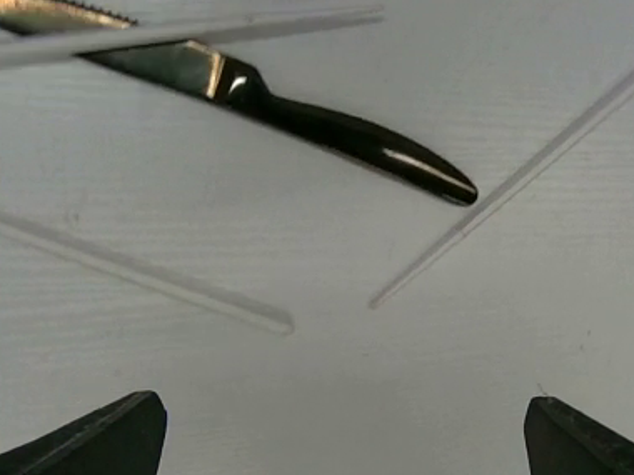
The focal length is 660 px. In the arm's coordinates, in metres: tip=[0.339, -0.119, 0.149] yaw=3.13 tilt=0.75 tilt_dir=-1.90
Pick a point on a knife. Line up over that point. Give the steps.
Knife: pixel (192, 69)
Going straight down, the gripper lands at: (269, 321)
Offset right in the image: about -0.027 m
Offset up in the image: about 0.098 m
Image right, in the arm's axes = (cos(yaw), sin(yaw)) = (cos(3.13), sin(3.13)) = (-1.000, 0.012)
Image up, in the arm's axes = (-sin(yaw), cos(yaw)) = (-0.012, -1.000)
Move = offset right * image right + offset up * image up = -0.027 * (-1.000, 0.012) + 0.098 * (-0.012, -1.000) = (0.026, -0.098) m
Target = tip + move = (0.339, -0.119) + (0.026, -0.098) = (0.365, -0.217) m
Length of the move = sqrt(0.026^2 + (-0.098)^2) = 0.101 m
Lined up before moving (within 0.02 m)? 0.101 >= 0.02, so no
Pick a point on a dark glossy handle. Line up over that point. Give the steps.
Dark glossy handle: pixel (362, 140)
Going straight down, the gripper lands at: (269, 321)
Offset right in the image: about 0.037 m
Offset up in the image: about 0.073 m
Image right, in the arm's axes = (cos(yaw), sin(yaw)) = (cos(3.13), sin(3.13)) = (-1.000, 0.012)
Image up, in the arm's axes = (-sin(yaw), cos(yaw)) = (-0.012, -1.000)
Move = offset right * image right + offset up * image up = 0.037 * (-1.000, 0.012) + 0.073 * (-0.012, -1.000) = (-0.038, -0.073) m
Target = tip + move = (0.339, -0.119) + (-0.038, -0.073) = (0.301, -0.192) m
Length of the move = sqrt((-0.038)^2 + (-0.073)^2) = 0.082 m
Lined up before moving (within 0.02 m)? 0.082 >= 0.02, so no
